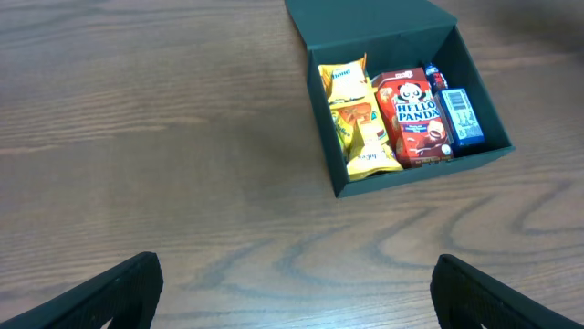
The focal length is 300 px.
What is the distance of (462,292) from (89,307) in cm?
9.1

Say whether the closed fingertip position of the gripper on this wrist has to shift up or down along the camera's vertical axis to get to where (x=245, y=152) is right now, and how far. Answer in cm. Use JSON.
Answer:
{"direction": "up", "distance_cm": 5.1}

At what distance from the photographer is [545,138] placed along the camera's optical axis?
417mm

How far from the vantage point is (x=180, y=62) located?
1.519 feet

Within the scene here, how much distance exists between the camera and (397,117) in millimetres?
374

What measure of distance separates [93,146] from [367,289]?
1.387 feet

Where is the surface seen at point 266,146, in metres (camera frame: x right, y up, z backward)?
(-0.039, 0.026, -0.419)

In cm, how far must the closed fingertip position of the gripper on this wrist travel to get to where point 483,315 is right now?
5.3

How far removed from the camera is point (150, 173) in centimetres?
41.0

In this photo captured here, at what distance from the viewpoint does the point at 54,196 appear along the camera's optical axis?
0.401 metres

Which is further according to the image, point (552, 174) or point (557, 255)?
point (552, 174)

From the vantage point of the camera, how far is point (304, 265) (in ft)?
1.215

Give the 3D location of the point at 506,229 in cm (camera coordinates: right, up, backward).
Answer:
(27.5, -8.4, -38.0)

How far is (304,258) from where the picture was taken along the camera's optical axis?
0.373 meters

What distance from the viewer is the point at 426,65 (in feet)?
1.362

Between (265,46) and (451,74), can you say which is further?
(265,46)

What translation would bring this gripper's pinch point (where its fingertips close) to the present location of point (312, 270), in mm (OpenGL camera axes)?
(24, -97, -274)

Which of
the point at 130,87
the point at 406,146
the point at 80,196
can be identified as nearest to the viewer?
the point at 406,146

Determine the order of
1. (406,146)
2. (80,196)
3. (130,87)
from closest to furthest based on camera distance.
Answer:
(406,146)
(80,196)
(130,87)

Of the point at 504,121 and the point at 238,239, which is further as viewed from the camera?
the point at 504,121

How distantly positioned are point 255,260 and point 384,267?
6.40 inches

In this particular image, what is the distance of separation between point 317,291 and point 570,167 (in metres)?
0.386

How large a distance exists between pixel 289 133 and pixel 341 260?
185 millimetres

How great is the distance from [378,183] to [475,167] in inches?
6.01

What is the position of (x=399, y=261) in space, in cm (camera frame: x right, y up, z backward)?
(13.1, -12.2, -37.0)

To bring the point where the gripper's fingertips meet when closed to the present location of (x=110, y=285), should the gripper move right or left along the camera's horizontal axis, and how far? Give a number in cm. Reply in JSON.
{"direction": "left", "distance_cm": 4.4}

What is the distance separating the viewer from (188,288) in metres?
0.364
